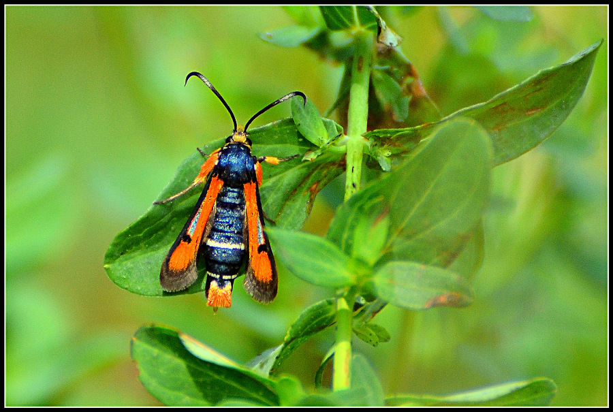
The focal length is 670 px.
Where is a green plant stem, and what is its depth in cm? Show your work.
Pixel: (351, 188)
Endpoints: (340, 387), (362, 30)
Span in the image = √((362 − 340)² + (387 − 30)²) = 358 px
Real span ≈ 2.5 cm
Distance from the camera = focal length × real span / span in the image = 670 × 2.5 / 358 = 4.7 cm
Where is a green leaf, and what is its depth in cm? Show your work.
Pixel: (171, 216)
Endpoints: (106, 267), (333, 127)
Span in the image = √((333 − 106)² + (267 − 127)²) = 267 px
Real span ≈ 1.9 cm
Distance from the camera = focal length × real span / span in the image = 670 × 1.9 / 267 = 4.8 cm
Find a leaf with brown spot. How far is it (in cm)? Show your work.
Pixel: (511, 112)
Endpoints: (374, 156), (588, 79)
Span in the image = √((588 − 374)² + (156 − 79)²) = 227 px
Real span ≈ 1.5 cm
Distance from the camera = focal length × real span / span in the image = 670 × 1.5 / 227 = 4.4 cm
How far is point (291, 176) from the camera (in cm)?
5.0
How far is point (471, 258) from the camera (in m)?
0.046
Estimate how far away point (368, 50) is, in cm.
5.0
